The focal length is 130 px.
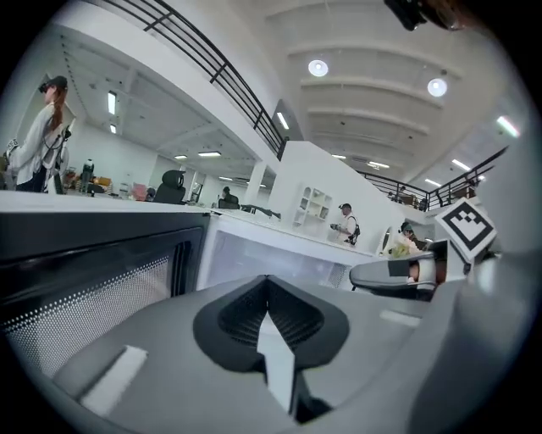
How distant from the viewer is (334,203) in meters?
2.989

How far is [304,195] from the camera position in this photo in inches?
117.48

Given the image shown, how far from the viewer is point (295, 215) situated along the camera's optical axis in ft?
9.985

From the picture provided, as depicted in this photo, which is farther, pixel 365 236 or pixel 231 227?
pixel 365 236

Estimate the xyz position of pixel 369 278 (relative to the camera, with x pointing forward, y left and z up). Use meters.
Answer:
(0.119, -0.120, -0.074)

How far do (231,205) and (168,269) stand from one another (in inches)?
97.56

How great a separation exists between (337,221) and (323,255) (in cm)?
315.5

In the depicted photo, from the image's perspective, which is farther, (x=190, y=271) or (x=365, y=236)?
(x=365, y=236)

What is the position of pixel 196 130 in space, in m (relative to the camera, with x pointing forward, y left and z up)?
(2.557, 1.762, 2.111)

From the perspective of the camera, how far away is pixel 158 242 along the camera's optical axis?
9.9 cm

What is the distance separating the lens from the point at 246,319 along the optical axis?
76mm

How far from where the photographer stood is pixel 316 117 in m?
3.881

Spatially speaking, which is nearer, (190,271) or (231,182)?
(190,271)

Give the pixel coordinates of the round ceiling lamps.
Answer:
(318, 69)

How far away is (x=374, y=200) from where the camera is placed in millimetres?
2728

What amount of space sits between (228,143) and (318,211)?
9.359 ft

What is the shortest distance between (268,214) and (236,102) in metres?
2.615

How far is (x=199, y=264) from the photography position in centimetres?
20.5
